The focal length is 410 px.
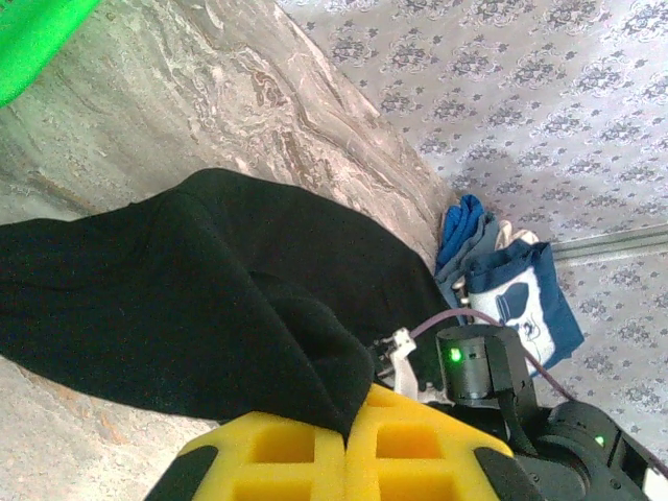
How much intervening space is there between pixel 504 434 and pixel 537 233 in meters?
0.670

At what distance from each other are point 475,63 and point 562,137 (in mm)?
206

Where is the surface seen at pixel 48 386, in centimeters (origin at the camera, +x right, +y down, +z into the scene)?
(-20.7, 9.7, 28.9)

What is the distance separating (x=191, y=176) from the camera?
0.394 m

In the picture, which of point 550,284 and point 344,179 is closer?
point 344,179

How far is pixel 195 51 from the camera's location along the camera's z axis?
433 millimetres

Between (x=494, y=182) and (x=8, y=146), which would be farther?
(x=494, y=182)

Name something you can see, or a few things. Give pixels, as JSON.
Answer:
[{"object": "black t-shirt", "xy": [209, 303]}]

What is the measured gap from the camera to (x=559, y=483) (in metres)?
0.286

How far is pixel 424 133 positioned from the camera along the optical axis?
0.701 meters

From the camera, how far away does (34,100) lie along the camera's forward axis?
12.42 inches

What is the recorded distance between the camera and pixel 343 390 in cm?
8.2

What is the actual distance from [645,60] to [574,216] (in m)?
0.364

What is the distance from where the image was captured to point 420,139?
71.5 cm

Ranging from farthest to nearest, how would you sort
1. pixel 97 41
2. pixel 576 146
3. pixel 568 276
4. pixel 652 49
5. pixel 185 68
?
pixel 568 276 → pixel 576 146 → pixel 652 49 → pixel 185 68 → pixel 97 41

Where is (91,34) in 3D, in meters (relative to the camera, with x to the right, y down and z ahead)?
(-0.218, -0.190, 0.356)

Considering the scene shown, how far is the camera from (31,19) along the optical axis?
23.8 cm

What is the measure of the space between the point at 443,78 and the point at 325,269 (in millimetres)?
337
